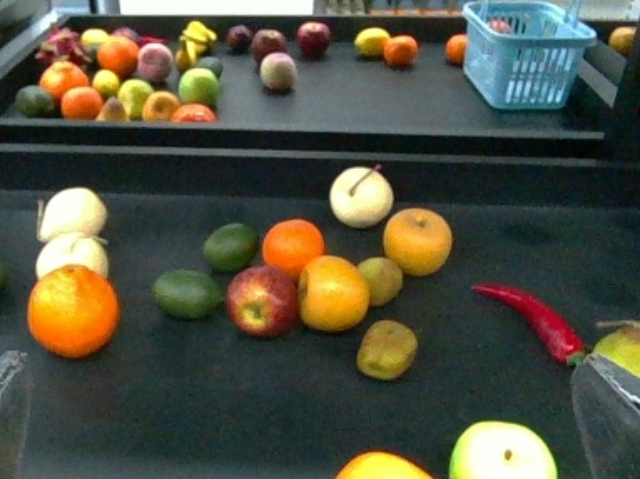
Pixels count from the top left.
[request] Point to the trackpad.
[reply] No trackpad in view, so I can't say.
[request] what is distance of the spot at pixel x=557, y=20 to the camera
In cm, please.
[reply] 148.0 centimeters, roughly.
[request] Could you check if the long red chili pepper is closer to the camera than 40 centimeters? True or false?
[reply] False.
